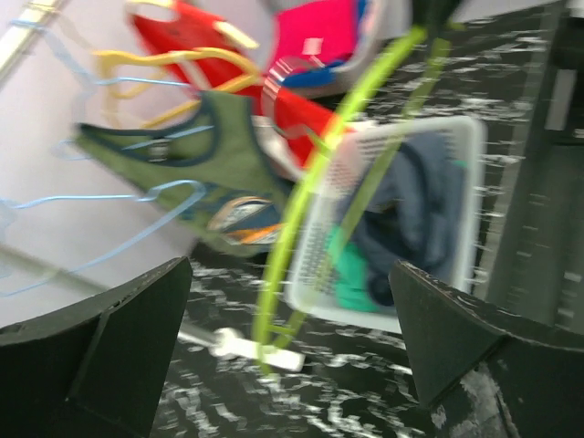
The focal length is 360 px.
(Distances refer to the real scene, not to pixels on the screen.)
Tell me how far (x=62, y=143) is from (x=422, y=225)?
2.257 ft

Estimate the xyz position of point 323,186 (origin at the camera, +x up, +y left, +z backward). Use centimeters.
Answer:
(6.5, -5.5, -65.0)

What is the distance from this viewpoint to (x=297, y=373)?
619 millimetres

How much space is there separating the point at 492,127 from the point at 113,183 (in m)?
0.777

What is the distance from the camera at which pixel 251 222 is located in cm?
72.2

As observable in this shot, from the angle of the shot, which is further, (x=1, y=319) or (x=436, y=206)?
(x=1, y=319)

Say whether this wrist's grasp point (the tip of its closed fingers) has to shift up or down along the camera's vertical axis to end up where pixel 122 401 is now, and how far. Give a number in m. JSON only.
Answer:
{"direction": "down", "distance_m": 0.027}

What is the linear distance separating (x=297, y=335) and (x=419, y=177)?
363mm

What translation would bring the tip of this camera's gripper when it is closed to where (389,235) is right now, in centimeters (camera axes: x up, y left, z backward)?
(-0.1, -14.2, -37.1)

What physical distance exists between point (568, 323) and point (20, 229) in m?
0.898

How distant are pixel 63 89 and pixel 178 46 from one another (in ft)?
0.906

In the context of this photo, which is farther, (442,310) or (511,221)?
(511,221)

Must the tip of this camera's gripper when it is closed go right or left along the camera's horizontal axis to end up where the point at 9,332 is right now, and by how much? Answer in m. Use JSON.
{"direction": "left", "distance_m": 0.051}

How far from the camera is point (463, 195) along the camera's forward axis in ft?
1.628

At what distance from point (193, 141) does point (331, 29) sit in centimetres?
52.8

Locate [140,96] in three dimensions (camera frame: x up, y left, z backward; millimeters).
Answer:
(287, 346, -803)

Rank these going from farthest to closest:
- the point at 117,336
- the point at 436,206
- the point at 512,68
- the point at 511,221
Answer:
the point at 512,68, the point at 511,221, the point at 436,206, the point at 117,336

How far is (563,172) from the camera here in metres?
0.533

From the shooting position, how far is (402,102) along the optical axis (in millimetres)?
787

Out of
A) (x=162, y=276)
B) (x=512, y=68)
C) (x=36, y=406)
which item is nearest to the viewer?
(x=36, y=406)

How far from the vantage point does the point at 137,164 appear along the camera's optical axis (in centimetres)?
61.2

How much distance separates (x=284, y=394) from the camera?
2.012 feet

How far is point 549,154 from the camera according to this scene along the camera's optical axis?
557mm

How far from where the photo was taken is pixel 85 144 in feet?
1.925

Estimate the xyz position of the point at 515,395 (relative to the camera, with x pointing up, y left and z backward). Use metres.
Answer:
(-0.031, -0.039, -0.062)

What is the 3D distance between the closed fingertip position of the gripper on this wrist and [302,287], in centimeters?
44.7

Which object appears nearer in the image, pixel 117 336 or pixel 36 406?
pixel 36 406
